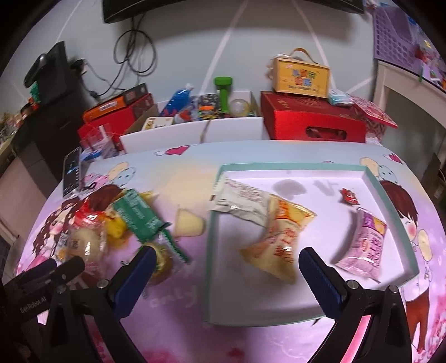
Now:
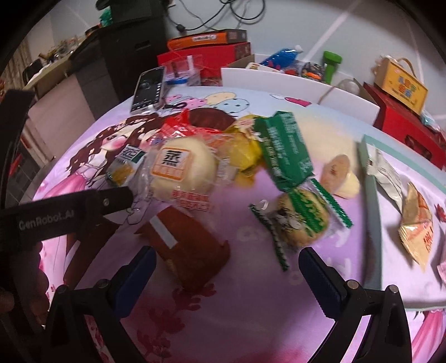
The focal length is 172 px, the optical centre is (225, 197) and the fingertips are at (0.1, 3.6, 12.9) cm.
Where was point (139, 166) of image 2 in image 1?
[67, 249]
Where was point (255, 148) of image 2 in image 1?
[119, 222]
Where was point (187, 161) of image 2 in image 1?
[81, 245]
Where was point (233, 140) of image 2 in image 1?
[105, 221]
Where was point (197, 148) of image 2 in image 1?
[86, 235]
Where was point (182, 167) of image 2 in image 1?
[79, 250]
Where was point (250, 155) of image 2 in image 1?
[118, 228]
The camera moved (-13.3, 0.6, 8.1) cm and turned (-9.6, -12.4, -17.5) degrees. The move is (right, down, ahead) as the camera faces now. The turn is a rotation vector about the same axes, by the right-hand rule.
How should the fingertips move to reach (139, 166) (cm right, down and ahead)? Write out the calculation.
Match in image 1: (67, 249)
Lens distortion: too large to triangulate
Estimated depth ≈ 16.5 cm
Right of the camera ≈ -9.2 cm
Down from the camera ≈ -3.3 cm
From the fingertips = (right, down, depth) − fingertips = (-9.2, -3.3, 16.5) − (0.1, 3.6, 12.9) = (-9.3, -6.9, 3.6) cm
Would the fingertips close on that exact spot? no
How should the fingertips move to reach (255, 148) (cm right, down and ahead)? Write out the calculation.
Match in image 1: (119, 222)
Lens distortion: too large to triangulate
Estimated depth ≈ 16.2 cm
Right of the camera = (x − centre x) × depth ÷ focal length = (255 − 225) × 16.2 ÷ 172 = 2.8 cm
Down from the camera = (y − centre y) × depth ÷ focal length = (148 − 197) × 16.2 ÷ 172 = -4.6 cm
From the fingertips = (right, down, depth) − fingertips = (2.8, -4.6, 16.2) − (0.1, 3.6, 12.9) = (2.7, -8.2, 3.3) cm
Would the fingertips close on that exact spot? no
